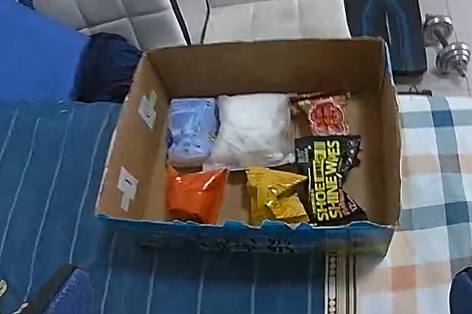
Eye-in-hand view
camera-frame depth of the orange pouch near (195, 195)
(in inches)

The range from the camera to the orange pouch near (195, 195) is 22.9 inches.

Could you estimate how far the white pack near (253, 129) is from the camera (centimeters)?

The distance between the lens and the white pack near (253, 129) is 59.6 centimeters.

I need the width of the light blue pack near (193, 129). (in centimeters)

Edge to edge, the light blue pack near (193, 129) spans 7.4 centimeters.

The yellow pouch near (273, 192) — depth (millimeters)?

In camera coordinates, the yellow pouch near (273, 192) has a depth of 559 millimeters.

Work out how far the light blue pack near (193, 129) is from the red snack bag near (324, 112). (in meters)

Going straight from the light blue pack near (193, 129) to the red snack bag near (324, 112) covers 0.189 meters.

